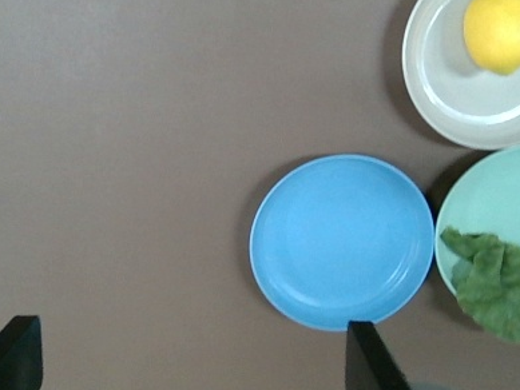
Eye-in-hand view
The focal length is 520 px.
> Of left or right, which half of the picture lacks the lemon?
left
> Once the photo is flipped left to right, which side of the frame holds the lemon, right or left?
left
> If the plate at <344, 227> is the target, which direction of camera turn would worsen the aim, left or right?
left
